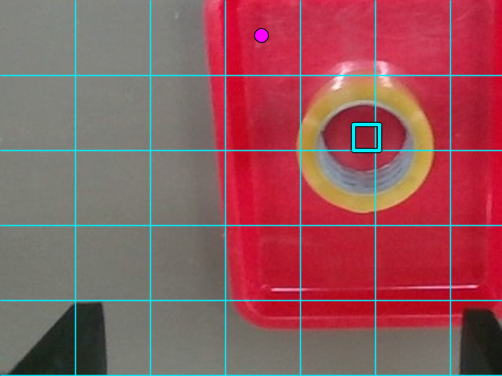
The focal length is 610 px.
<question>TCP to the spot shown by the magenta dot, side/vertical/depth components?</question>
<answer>left by 1.7 inches, then up by 2.9 inches, then forward by 14.7 inches</answer>
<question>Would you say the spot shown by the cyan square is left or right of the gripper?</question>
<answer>right</answer>
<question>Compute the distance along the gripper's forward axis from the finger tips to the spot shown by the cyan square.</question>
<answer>15.1 inches</answer>
